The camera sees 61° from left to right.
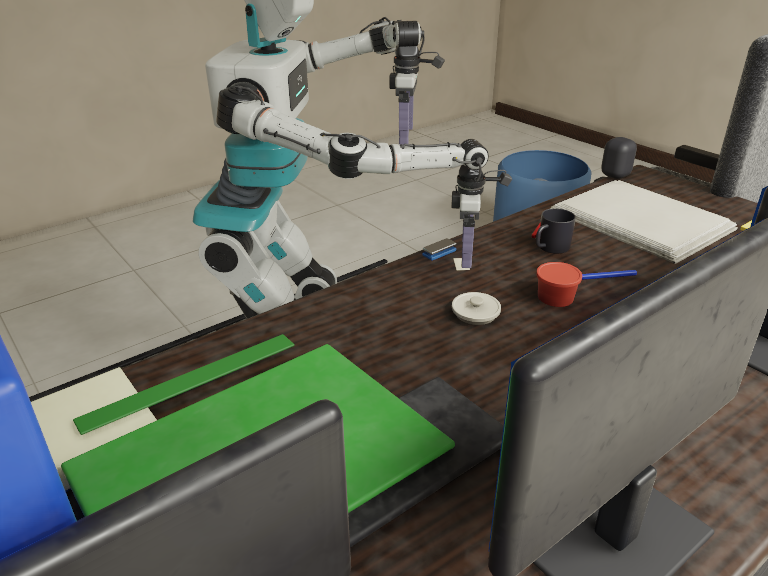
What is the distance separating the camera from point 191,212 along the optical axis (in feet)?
12.23

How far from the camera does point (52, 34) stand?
126.11 inches

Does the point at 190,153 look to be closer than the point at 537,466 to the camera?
No

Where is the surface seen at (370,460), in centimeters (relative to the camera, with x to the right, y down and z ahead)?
(-2.2, 28.7, 108.7)

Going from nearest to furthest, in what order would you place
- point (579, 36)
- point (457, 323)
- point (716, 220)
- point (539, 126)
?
point (457, 323), point (716, 220), point (579, 36), point (539, 126)

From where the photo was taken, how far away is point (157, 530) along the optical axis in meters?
0.55

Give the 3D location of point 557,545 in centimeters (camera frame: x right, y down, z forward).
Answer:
(25.9, 38.5, 97.6)

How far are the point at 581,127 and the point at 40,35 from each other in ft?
11.26

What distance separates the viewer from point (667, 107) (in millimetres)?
4166

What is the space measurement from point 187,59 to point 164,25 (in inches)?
8.43

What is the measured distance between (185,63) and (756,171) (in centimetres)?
292.8

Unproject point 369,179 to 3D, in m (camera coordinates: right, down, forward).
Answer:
(-0.092, -0.685, 4.122)

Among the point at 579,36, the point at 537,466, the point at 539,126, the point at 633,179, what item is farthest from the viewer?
the point at 539,126

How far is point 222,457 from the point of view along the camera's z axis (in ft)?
1.92

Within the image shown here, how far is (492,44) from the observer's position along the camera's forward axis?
5.07 meters

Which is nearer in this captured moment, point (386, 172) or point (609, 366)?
point (609, 366)

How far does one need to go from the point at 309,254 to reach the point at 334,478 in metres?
1.58

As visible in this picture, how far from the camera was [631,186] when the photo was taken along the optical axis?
206.4 cm

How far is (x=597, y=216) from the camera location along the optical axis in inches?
74.11

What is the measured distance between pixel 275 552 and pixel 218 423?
1.815ft

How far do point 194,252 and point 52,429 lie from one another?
219.8 centimetres

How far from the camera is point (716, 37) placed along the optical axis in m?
3.79

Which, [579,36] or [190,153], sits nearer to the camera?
[190,153]
